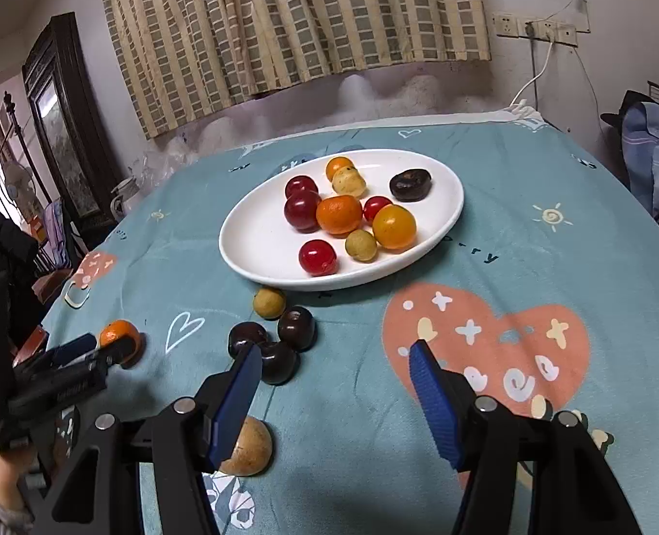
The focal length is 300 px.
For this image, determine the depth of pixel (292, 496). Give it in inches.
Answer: Its depth is about 5.0 in.
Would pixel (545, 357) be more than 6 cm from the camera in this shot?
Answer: yes
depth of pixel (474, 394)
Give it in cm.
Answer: I'd estimate 7.8 cm.
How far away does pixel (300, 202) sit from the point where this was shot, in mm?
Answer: The camera is 296 mm from pixel (300, 202).
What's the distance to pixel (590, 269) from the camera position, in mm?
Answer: 171 mm or so.
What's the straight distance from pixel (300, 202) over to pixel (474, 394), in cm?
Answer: Around 25.3 cm, point to point.
